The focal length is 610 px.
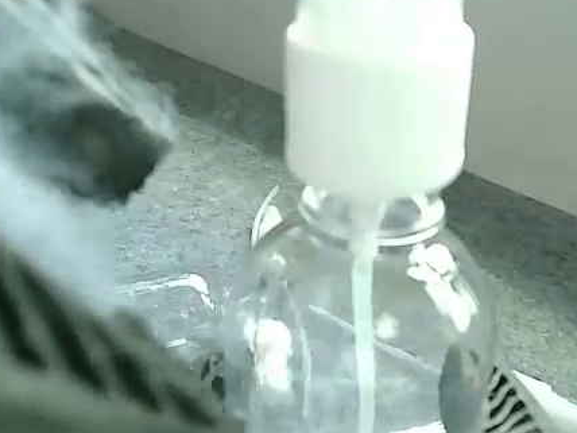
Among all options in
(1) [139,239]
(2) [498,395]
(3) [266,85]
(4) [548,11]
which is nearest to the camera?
(2) [498,395]

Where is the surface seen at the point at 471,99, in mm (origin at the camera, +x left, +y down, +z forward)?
(-135, -87, 446)

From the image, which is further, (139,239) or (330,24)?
(139,239)

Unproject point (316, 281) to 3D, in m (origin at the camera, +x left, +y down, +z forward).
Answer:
(-0.005, 0.011, 0.107)

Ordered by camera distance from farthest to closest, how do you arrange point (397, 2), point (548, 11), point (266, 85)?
1. point (266, 85)
2. point (548, 11)
3. point (397, 2)

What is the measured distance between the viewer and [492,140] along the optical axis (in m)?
0.447

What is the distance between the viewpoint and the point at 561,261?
0.373m

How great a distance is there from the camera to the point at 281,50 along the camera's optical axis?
53.9 cm

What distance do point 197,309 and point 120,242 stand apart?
6.9 centimetres

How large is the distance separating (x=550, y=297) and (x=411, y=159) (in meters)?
0.288

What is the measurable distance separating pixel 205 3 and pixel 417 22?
530 mm

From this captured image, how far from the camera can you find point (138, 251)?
332mm

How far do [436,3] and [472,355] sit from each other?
0.210 feet

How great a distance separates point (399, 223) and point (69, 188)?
0.051 meters

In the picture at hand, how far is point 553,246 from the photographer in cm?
38.7

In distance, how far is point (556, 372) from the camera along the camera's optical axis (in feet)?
0.949

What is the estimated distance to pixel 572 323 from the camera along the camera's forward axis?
0.323m

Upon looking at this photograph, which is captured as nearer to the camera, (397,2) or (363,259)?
(397,2)

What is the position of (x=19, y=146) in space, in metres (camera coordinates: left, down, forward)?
(0.035, -0.009, 0.082)

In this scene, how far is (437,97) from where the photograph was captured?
0.087 meters

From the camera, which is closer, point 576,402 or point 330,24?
point 330,24

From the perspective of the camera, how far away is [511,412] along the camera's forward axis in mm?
124

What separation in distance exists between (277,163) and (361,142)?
0.349m
